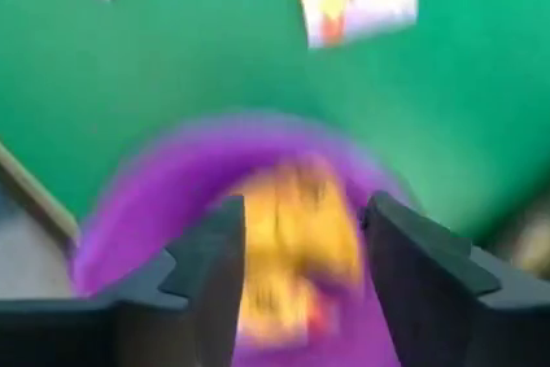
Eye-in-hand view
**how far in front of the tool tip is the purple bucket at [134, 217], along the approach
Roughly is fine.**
The purple bucket at [134, 217] is 0.10 m ahead.

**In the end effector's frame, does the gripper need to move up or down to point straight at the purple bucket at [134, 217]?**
It's down in the gripper's frame.

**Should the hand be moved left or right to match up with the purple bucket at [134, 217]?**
Left, judging by the image.

